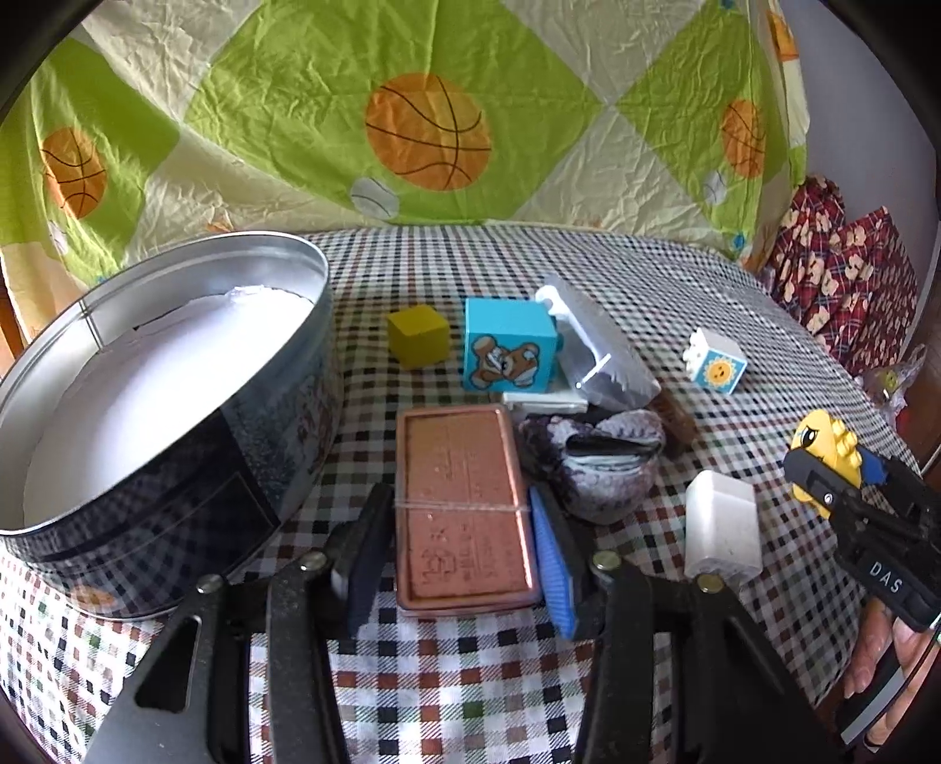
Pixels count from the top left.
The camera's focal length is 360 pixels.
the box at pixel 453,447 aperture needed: 4.0 centimeters
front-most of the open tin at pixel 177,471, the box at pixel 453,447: the open tin
